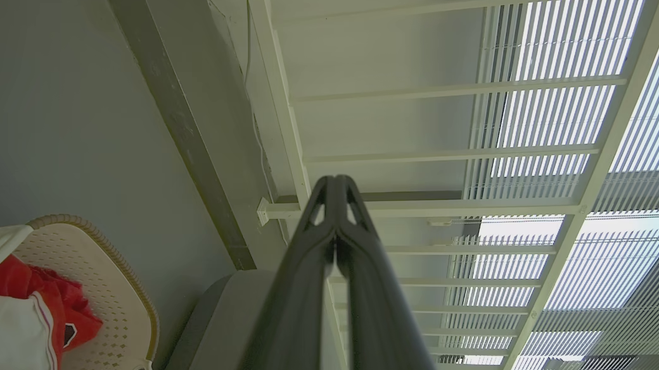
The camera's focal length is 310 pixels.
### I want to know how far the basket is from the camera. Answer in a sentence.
The camera is 43.2 cm from the basket.

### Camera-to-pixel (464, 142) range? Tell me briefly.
About 106.7 cm from the camera.

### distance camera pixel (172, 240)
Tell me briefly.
Around 70.1 cm.

